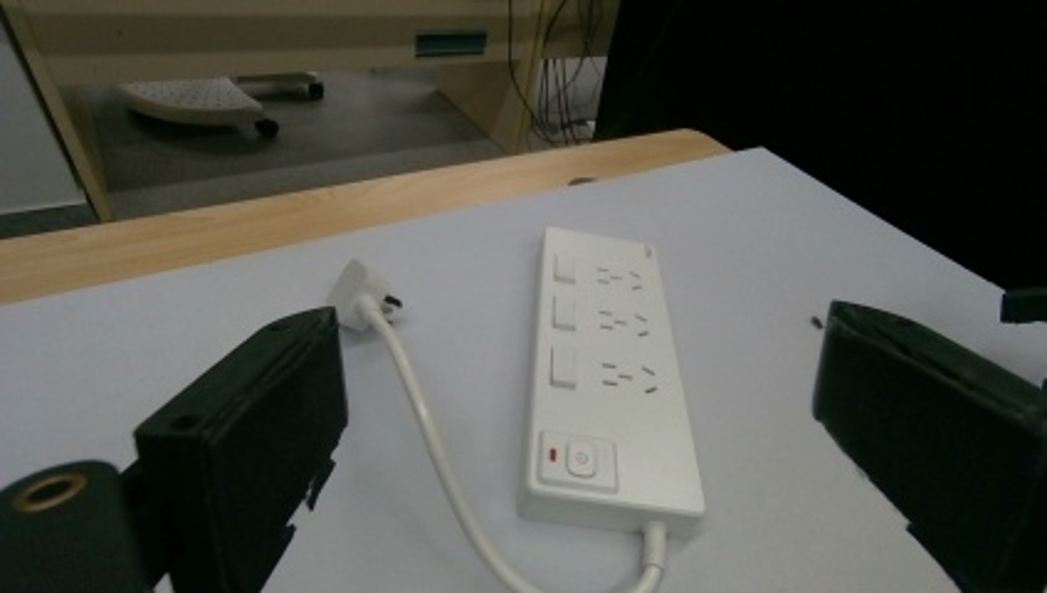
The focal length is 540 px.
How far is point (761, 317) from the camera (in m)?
0.403
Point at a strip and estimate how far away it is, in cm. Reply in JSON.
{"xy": [611, 371], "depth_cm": 30.4}
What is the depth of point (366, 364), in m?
0.311
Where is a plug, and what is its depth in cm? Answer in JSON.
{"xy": [364, 295], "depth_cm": 30.4}
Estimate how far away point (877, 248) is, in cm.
51.0
